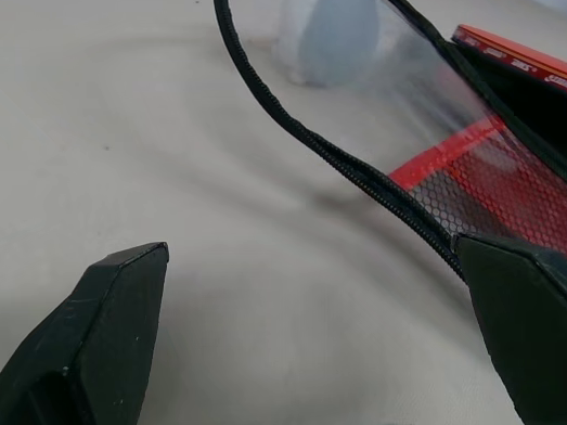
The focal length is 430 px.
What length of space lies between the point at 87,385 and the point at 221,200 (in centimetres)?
12.1

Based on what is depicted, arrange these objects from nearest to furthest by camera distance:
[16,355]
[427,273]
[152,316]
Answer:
[16,355] < [152,316] < [427,273]

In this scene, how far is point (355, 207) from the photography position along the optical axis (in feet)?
0.639

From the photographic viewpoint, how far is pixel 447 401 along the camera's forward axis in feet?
0.456

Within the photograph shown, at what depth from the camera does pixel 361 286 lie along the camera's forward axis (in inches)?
6.46

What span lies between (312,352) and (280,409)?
2.2 cm

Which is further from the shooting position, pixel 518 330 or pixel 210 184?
pixel 210 184

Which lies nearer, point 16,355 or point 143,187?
point 16,355

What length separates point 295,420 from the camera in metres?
0.123

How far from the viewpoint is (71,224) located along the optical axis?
15.0 centimetres

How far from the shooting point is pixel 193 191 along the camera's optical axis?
17.7cm

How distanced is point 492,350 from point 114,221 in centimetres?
12.7

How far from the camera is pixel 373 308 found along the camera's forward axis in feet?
0.520

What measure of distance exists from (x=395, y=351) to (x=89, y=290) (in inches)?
4.34

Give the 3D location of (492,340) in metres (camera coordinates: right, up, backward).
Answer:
(0.043, -0.027, -0.089)

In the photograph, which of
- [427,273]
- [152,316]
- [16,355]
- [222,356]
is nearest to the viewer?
[16,355]

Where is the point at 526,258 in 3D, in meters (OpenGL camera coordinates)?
(0.043, -0.008, -0.077)

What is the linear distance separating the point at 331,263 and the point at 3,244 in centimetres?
11.6

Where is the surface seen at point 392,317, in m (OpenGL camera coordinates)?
(0.040, -0.039, -0.158)

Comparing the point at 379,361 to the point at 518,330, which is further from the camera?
the point at 379,361

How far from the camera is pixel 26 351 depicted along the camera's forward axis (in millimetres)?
60

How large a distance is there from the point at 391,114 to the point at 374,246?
11.0 centimetres

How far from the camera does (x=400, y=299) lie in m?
0.165
